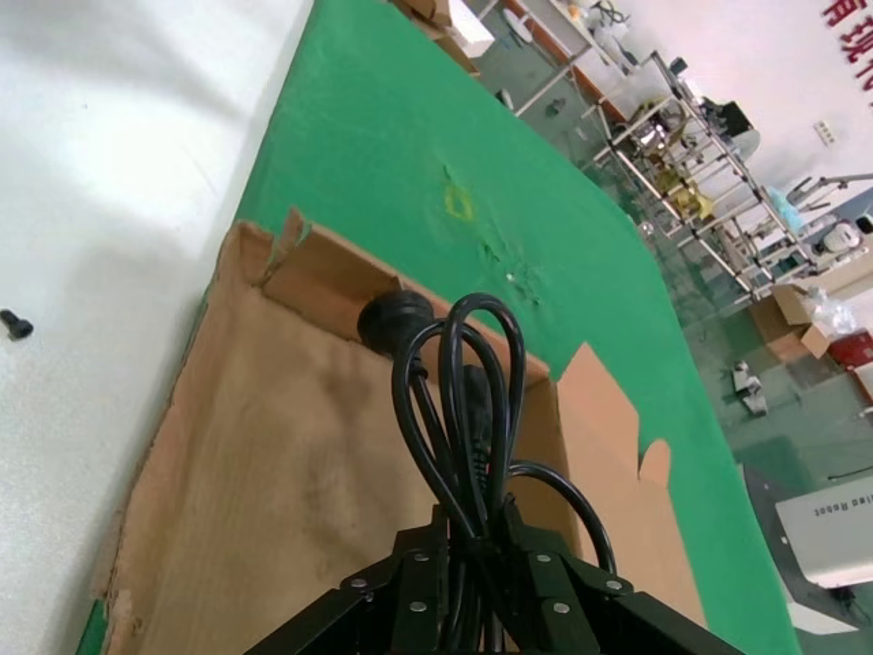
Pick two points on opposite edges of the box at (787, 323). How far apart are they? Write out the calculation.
True span ≈ 63.7 cm
Edge pixels: (771, 295), (806, 355)
Span in pixels = √((806 − 771)² + (355 − 295)²) = 69 px
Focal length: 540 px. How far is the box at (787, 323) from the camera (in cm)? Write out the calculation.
Distance from the camera = focal length × true span ÷ span in pixels = 540 × 63.7 ÷ 69 = 498.5 cm
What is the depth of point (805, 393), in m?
4.749
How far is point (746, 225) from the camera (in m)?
5.311
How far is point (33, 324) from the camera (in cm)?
20.6
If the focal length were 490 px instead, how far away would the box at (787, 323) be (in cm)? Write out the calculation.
Distance from the camera = focal length × true span ÷ span in pixels = 490 × 63.7 ÷ 69 = 452.4 cm
